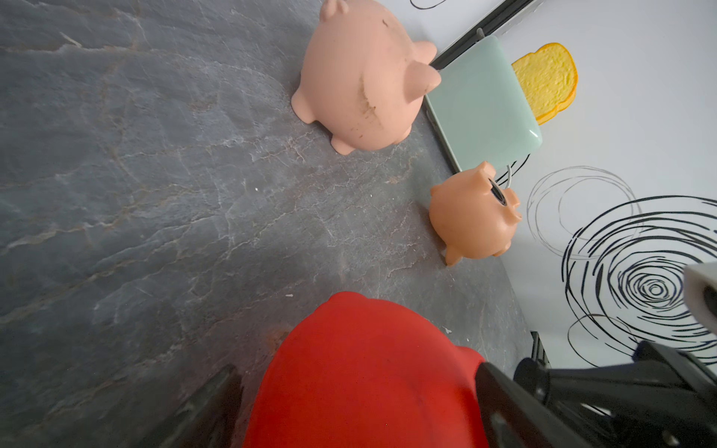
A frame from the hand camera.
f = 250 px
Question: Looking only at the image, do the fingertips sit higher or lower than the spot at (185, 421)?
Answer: higher

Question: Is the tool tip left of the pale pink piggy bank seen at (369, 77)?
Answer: yes

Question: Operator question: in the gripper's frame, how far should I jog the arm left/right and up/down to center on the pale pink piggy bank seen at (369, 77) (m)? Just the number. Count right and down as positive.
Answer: (0.010, -0.097)

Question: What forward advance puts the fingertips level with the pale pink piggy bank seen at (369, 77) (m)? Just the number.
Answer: 0.158

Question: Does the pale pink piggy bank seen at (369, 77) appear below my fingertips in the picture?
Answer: no

